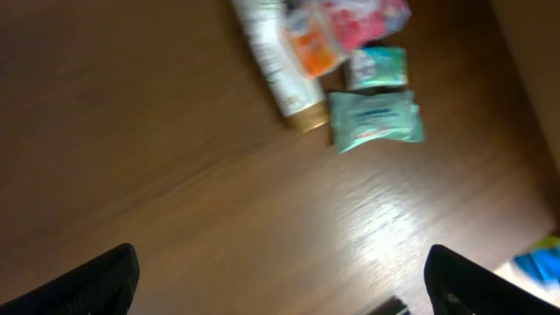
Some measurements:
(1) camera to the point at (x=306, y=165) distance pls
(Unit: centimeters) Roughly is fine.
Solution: 41 cm.
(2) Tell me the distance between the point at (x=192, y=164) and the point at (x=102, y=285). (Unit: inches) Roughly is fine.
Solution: 12 in.
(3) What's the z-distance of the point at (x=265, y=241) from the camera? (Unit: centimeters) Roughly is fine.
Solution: 40 cm.
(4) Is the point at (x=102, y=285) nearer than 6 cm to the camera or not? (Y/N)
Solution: N.
